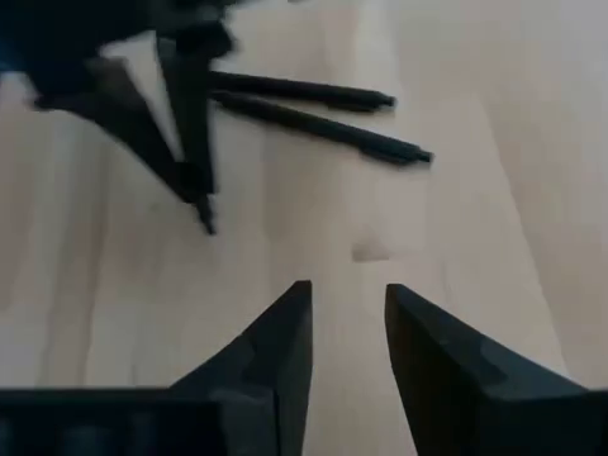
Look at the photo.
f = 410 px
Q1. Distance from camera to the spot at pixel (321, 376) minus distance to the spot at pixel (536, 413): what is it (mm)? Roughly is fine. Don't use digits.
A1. one hundred fifty-five millimetres

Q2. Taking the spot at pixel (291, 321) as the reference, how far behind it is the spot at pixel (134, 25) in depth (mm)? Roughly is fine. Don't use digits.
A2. seventy-six millimetres

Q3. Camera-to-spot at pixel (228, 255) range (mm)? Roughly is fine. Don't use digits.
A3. two hundred twenty-nine millimetres

